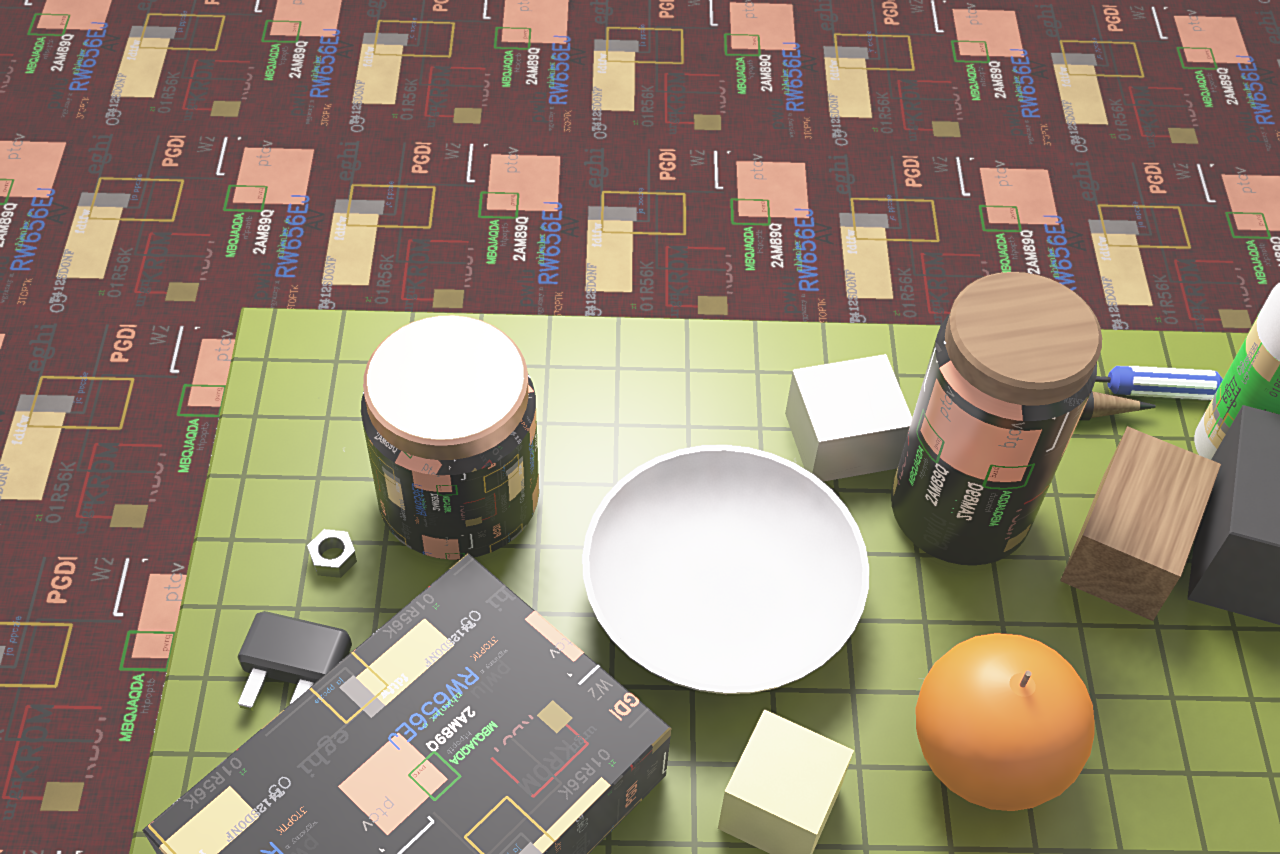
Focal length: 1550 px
What distance separates the cube @ (783, 787) from the camera? Round it.
approximately 63 cm
Depth of the block @ (1141, 524) from the viewer? Round it.
approximately 71 cm
How far away does the plug @ (288, 653) sit from the point where this was shot? Round it.
approximately 69 cm
is the camera less than 100 cm away from the point at (261, 664)
(Y/N)
Y
Would you say the jar @ (451, 436) is behind the point at (162, 126), depth-wise, from the camera's view? (Y/N)
N
Could you estimate how far the point at (986, 714) is from the camera? Round it.
approximately 62 cm
I need to know which of the point at (125, 115) and the point at (1230, 361) is farther from the camera.
the point at (125, 115)
